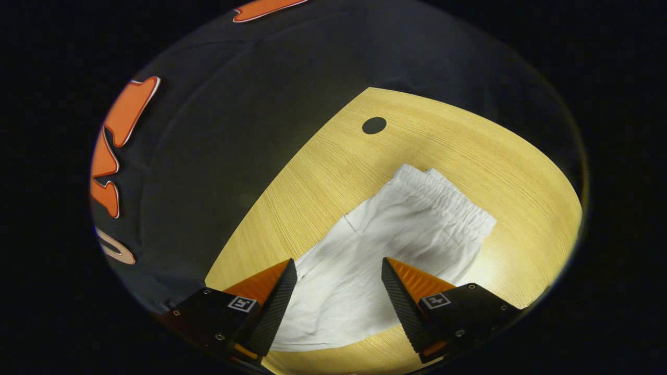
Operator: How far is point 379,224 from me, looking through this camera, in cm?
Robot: Roughly 25.4 cm.
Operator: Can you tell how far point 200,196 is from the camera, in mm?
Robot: Around 360 mm.
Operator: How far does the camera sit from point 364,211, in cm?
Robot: Looks like 27.9 cm.
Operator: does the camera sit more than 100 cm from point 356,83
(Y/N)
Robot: N
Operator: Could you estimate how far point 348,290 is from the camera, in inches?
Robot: Maybe 8.6 in.
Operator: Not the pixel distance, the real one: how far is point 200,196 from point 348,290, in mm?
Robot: Estimated: 453 mm.
